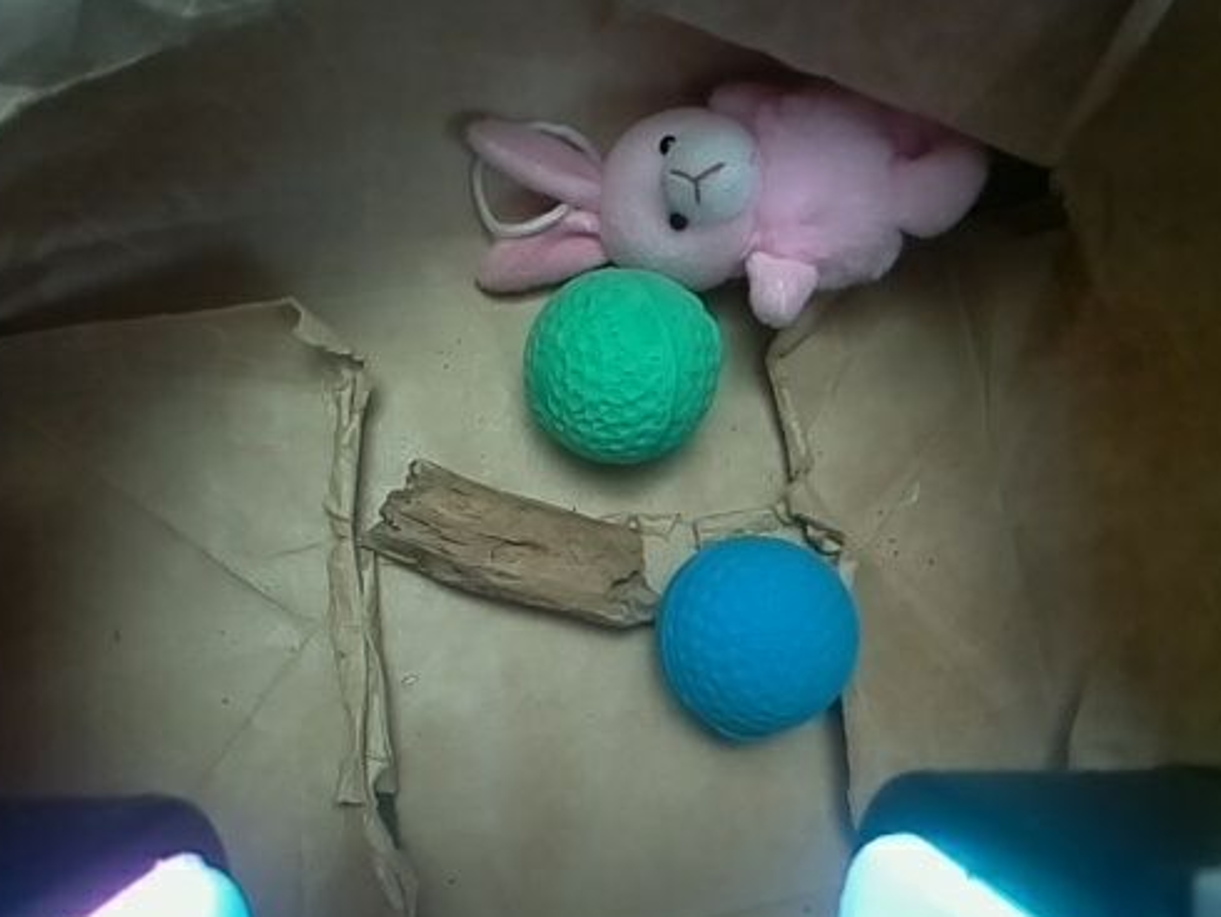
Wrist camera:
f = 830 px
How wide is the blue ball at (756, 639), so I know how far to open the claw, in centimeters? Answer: 3.9 centimeters.
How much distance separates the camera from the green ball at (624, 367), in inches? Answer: 6.0 inches.
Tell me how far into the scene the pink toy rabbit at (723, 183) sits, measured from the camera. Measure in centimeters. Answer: 15.5 centimeters.
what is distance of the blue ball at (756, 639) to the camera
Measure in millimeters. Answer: 156 millimeters.
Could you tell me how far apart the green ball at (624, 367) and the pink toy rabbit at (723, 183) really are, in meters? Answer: 0.041 meters.
